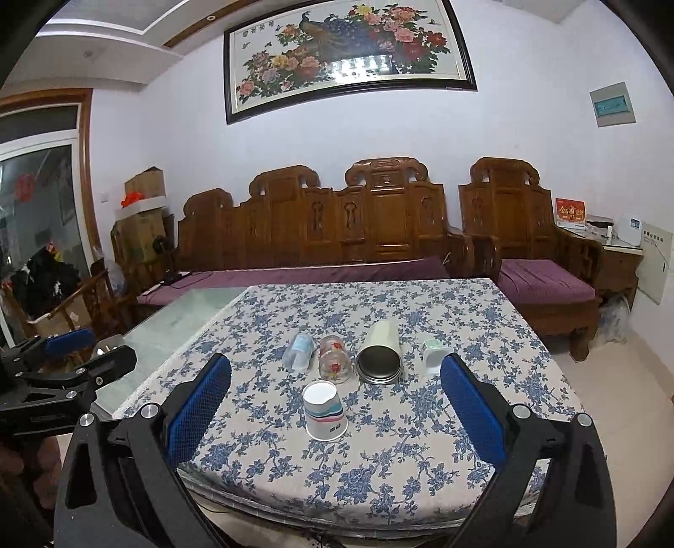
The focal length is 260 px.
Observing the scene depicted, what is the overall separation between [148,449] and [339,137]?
1.771 meters

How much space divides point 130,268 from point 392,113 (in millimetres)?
2185

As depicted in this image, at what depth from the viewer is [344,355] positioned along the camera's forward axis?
1.624ft

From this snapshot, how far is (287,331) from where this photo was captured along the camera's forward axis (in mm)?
711

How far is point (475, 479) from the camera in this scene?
0.245m

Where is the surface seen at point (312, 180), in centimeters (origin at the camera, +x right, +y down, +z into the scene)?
(-15.2, -68.8, 162.3)

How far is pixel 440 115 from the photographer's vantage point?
130.0 cm

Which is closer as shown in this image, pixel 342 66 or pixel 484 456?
pixel 484 456

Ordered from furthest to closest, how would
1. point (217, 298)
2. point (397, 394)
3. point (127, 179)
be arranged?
1. point (127, 179)
2. point (217, 298)
3. point (397, 394)

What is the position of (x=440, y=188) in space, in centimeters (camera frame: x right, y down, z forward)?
(64.8, -59.1, 143.3)

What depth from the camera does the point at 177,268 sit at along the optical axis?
2.002m

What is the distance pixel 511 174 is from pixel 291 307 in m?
1.551

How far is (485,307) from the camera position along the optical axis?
689mm

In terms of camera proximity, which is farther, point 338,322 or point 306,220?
point 306,220

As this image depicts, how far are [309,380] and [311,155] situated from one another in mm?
1512

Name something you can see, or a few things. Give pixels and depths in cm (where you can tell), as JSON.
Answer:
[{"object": "greenish glass tabletop", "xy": [177, 321]}, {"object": "flowered tablecloth", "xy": [400, 443], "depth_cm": 34.0}]

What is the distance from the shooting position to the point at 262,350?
0.629m

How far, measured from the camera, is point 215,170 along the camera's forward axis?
5.791 feet
